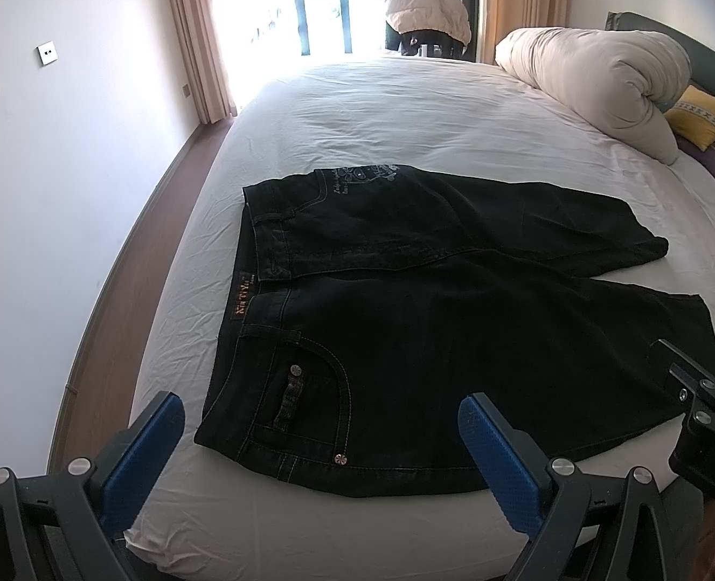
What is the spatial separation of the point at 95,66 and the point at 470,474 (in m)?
2.03

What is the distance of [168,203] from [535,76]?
222.5 cm

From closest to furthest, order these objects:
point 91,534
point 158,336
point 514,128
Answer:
1. point 91,534
2. point 158,336
3. point 514,128

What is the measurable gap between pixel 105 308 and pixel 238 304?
1564mm

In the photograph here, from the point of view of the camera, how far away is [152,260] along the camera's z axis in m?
1.56

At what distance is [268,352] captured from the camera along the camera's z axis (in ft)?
0.91

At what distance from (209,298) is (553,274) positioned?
39.5cm

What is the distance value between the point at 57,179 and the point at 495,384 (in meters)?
1.66

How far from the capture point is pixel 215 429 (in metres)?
0.23

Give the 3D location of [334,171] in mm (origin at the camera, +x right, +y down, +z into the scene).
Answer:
(-30, -172, 461)

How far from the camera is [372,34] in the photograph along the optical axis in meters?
2.27

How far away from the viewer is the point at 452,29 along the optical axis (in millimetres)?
1775

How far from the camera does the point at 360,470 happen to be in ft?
0.75

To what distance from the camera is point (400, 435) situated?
0.25 metres

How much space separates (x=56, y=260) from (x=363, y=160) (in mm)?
1371

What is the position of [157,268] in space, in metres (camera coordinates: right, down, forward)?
(-1.051, -0.128, 1.529)

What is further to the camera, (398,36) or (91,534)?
(398,36)

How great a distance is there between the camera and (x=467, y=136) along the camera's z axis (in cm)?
66.6

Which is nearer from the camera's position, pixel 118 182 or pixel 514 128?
pixel 514 128

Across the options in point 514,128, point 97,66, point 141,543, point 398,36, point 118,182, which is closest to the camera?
point 141,543

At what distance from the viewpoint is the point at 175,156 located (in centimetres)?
208.8

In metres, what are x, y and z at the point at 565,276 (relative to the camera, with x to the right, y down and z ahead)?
(0.248, -0.018, 0.340)

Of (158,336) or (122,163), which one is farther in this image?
(122,163)
